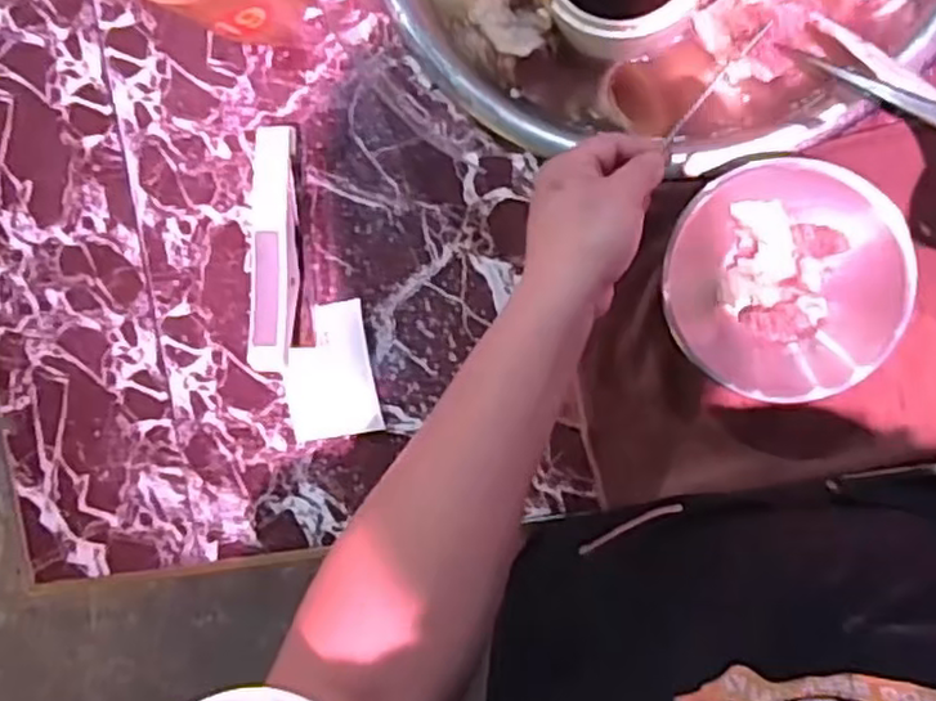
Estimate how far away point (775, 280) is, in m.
0.52
